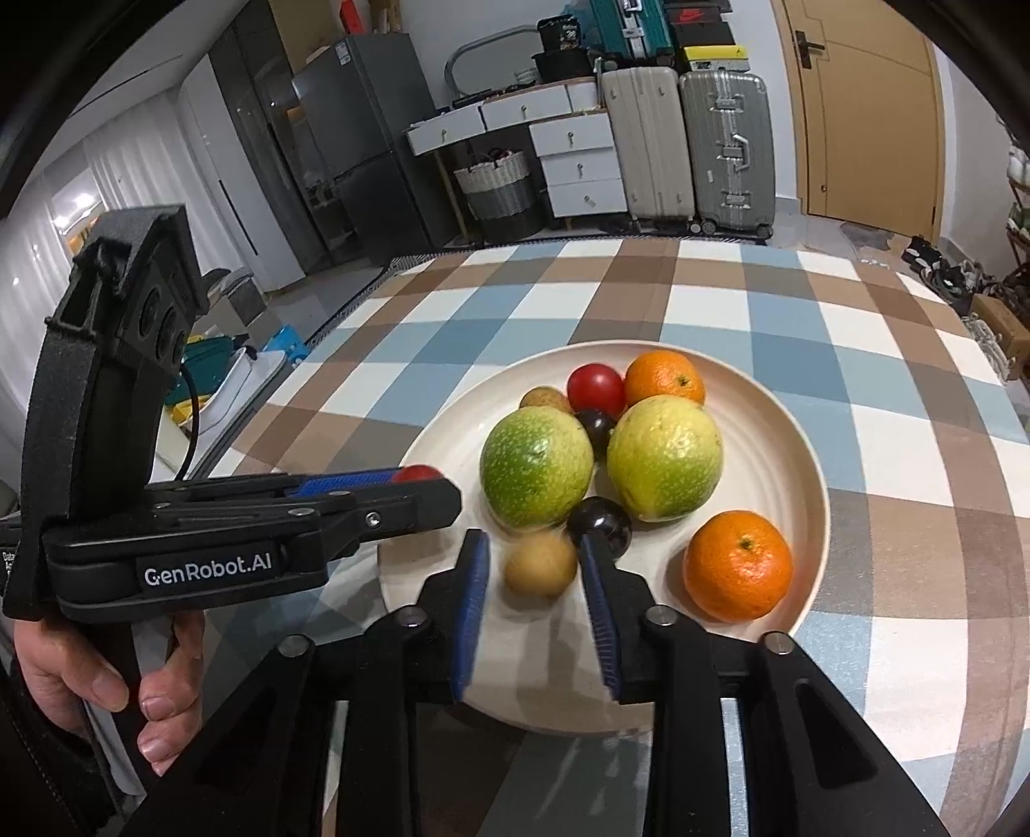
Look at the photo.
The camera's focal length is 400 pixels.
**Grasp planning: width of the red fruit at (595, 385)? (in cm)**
2.9

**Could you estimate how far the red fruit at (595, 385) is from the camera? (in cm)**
19.2

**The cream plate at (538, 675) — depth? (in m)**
0.132

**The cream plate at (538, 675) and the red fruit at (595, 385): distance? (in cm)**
13.5

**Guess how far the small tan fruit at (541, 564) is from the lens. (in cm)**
11.6

